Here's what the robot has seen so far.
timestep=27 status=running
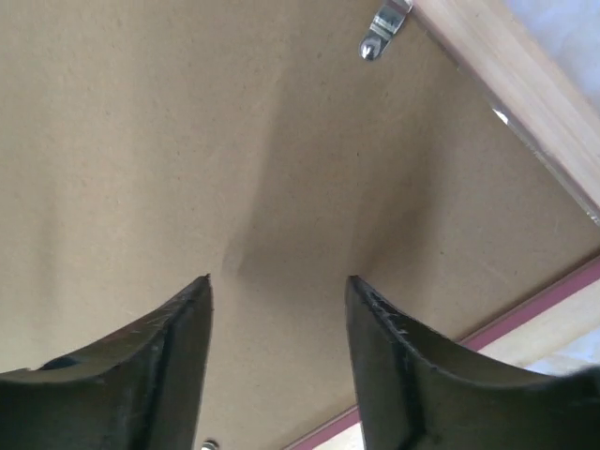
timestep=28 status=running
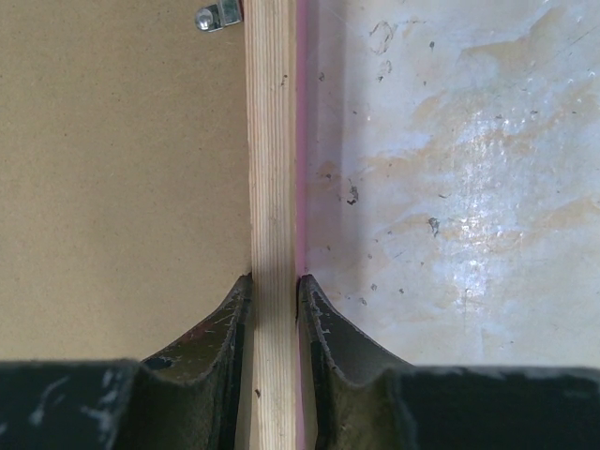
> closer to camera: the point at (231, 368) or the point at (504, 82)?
the point at (231, 368)
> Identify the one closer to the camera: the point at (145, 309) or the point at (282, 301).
the point at (282, 301)
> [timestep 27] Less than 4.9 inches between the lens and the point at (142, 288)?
nope
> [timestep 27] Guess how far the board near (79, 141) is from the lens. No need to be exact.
7 inches
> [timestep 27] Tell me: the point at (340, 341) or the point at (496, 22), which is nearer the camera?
the point at (496, 22)
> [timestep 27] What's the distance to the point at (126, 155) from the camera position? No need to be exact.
6 inches
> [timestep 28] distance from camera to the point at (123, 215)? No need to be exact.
6 inches
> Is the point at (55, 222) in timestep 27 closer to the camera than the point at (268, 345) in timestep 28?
nope
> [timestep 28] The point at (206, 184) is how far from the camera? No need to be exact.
6 inches
